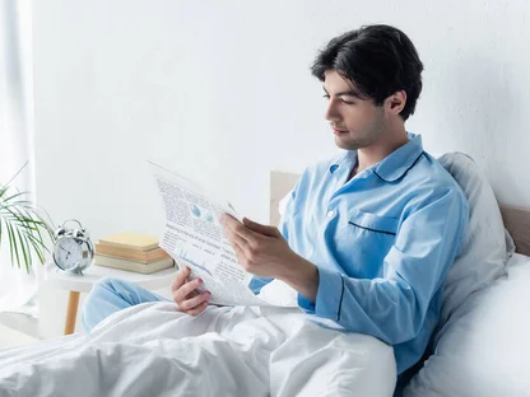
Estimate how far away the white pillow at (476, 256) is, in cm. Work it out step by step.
Endpoints: (439, 157), (438, 337)
True size ≈ 32.5 cm
Size in pixels = sqrt((439 - 438)^2 + (337 - 157)^2) = 180 px
Focal length ≈ 960 px
Distance = focal length * true size / size in pixels = 960 * 32.5 / 180 = 173.3 cm
